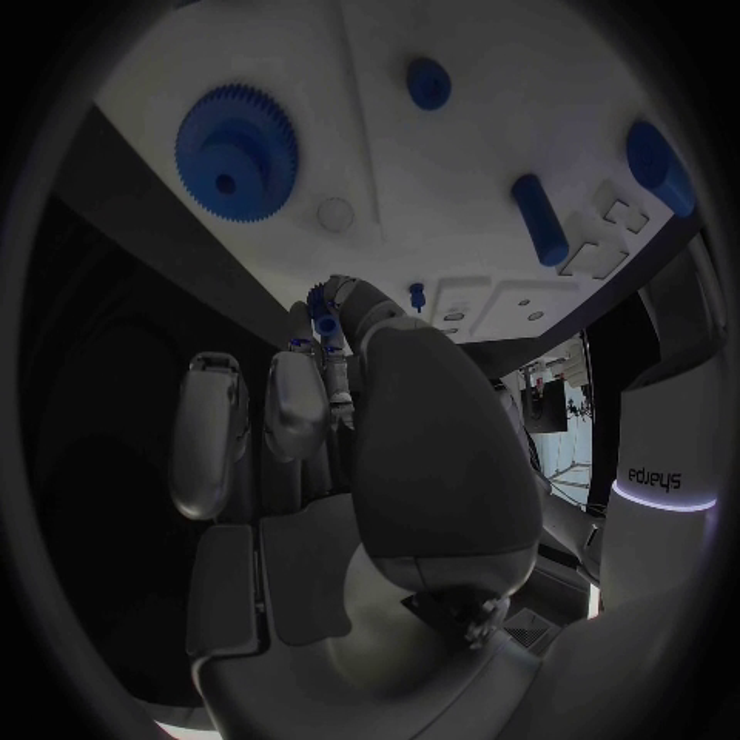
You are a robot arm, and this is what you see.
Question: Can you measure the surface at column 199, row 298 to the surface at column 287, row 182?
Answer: 174 mm

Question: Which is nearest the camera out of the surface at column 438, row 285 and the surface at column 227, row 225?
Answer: the surface at column 227, row 225

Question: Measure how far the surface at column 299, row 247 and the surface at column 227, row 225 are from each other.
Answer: 54 mm

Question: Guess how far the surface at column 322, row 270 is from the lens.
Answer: 162 mm

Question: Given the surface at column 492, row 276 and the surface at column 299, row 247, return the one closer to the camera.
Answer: the surface at column 299, row 247

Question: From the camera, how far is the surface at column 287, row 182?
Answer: 81 mm

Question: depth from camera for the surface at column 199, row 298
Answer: 178 mm

